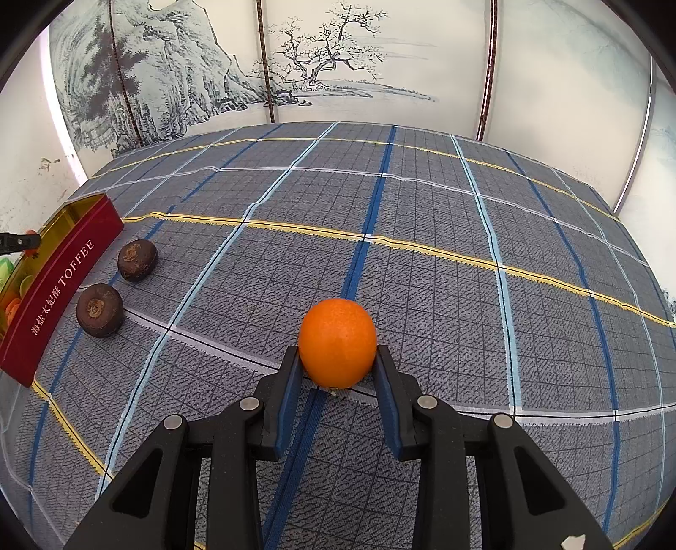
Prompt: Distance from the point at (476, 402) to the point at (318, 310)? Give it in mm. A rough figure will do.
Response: 92

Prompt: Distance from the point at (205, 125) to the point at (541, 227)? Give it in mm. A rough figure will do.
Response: 772

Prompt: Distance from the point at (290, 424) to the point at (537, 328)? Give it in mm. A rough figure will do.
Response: 158

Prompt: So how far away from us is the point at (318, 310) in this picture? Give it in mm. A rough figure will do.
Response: 111

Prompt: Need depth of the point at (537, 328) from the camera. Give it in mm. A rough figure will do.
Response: 131

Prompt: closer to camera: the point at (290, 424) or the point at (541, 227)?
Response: point at (290, 424)

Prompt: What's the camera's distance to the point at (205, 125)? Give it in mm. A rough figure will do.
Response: 548

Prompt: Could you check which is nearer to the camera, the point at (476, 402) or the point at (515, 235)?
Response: point at (476, 402)

